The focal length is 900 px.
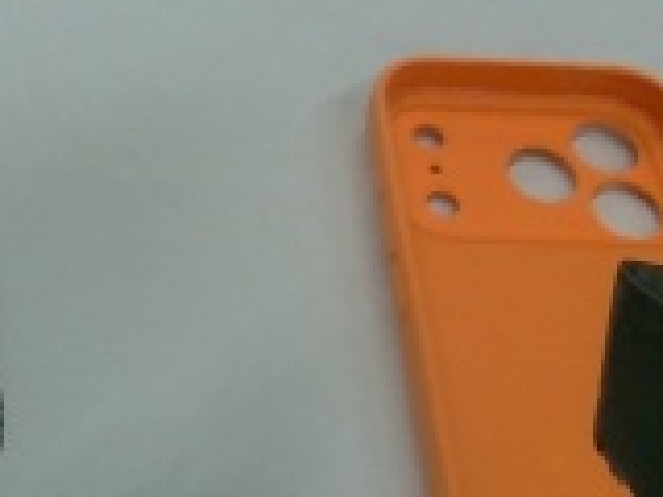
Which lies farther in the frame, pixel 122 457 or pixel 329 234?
pixel 329 234

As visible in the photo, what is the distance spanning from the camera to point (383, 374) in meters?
0.176

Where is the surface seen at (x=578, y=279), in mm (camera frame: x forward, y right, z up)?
(198, 51, -7)

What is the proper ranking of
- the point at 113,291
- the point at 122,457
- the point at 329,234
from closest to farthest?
the point at 122,457
the point at 113,291
the point at 329,234

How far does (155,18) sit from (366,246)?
8.7 centimetres

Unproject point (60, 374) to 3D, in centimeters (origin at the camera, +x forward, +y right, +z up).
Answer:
(16.2, -5.1, -2.4)

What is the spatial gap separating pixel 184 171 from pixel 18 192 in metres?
0.037

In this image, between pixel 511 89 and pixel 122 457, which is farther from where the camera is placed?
pixel 511 89

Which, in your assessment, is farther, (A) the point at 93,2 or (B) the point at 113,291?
(A) the point at 93,2

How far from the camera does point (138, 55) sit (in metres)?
0.220

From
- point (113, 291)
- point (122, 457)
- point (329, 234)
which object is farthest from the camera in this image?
point (329, 234)

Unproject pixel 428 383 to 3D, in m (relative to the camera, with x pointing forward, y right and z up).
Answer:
(0.170, 0.017, -0.025)

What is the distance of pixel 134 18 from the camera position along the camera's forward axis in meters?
0.229

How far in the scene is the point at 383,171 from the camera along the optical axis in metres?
0.203

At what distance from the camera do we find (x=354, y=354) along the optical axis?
0.178m

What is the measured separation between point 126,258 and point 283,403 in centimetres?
4.5

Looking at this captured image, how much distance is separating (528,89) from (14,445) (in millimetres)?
148

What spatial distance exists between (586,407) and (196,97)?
111 mm

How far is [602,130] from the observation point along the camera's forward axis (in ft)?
0.760

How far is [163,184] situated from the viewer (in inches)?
7.70

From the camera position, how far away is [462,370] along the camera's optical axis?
0.178m

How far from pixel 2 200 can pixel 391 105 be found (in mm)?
94

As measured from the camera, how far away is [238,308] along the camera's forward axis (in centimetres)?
17.9
